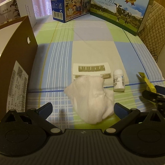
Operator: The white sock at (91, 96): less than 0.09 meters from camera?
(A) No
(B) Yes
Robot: A
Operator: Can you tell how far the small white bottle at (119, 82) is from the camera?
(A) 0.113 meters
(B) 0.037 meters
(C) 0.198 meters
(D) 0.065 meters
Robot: C
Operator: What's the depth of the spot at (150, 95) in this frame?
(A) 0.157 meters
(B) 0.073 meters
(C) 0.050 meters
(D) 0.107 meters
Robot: A
